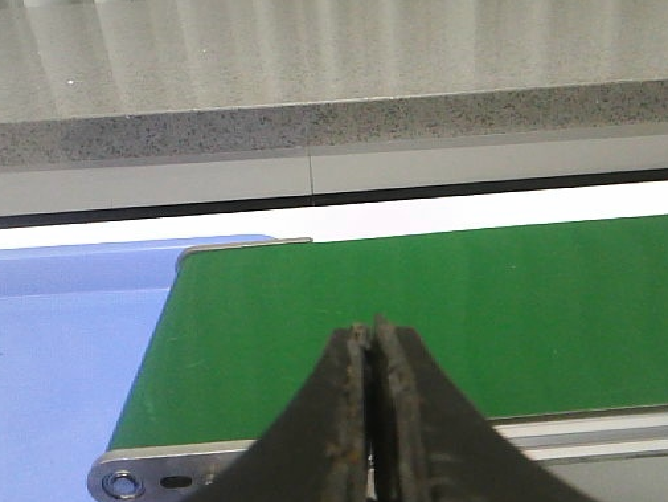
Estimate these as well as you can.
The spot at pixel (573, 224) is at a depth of 37cm.
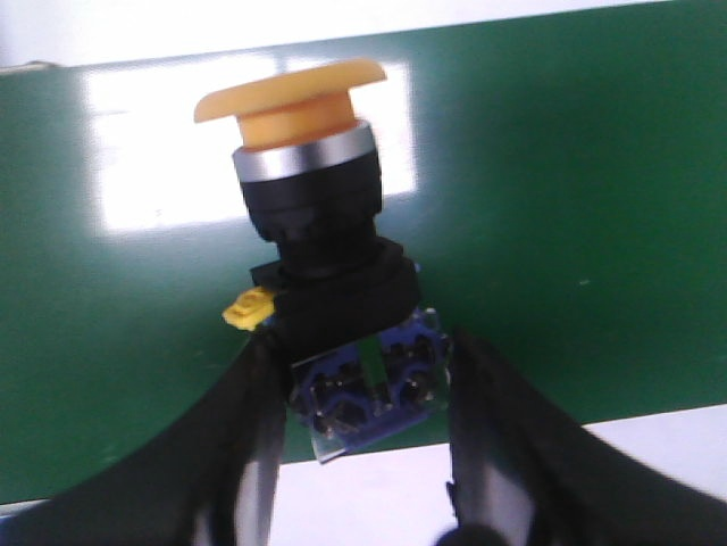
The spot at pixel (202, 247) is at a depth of 20cm.
